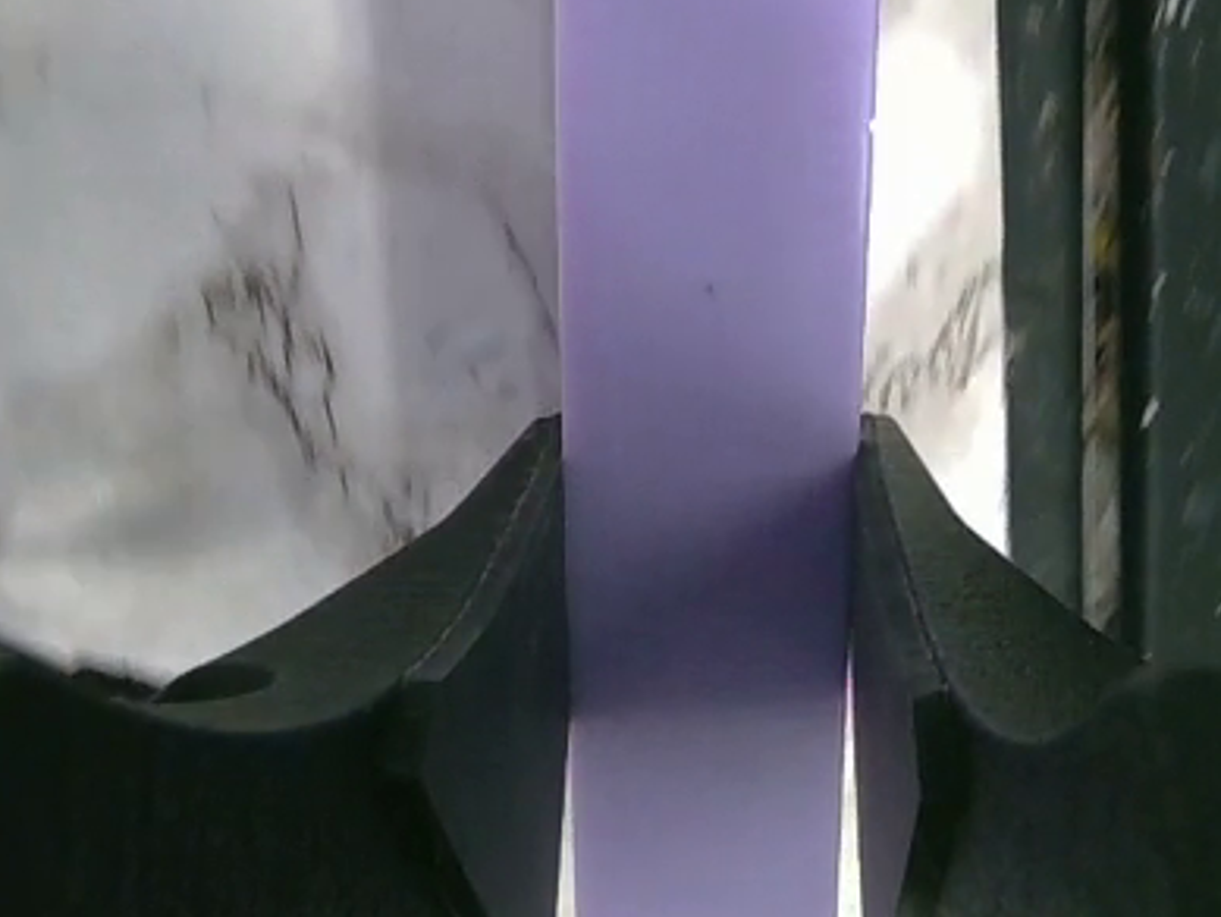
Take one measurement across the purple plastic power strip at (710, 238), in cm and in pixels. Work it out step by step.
Real span: about 3.0 cm
Edges: (563, 238), (864, 238)
Span in pixels = 864 - 563 = 301 px
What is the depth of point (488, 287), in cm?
16.4
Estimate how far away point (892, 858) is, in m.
0.091
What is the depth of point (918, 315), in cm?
19.7
